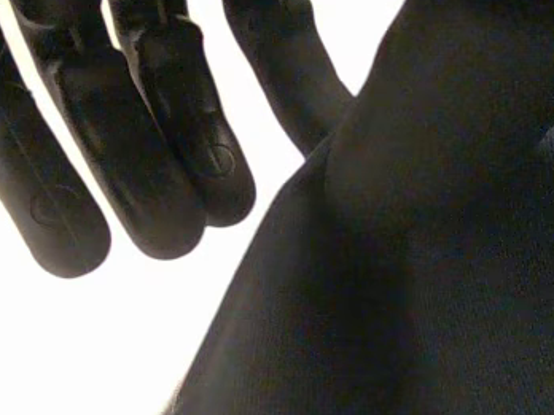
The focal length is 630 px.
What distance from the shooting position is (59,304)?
57.7 centimetres

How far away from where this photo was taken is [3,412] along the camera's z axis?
49.4 centimetres

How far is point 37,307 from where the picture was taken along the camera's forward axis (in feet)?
1.95

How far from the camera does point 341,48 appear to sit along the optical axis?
712 millimetres
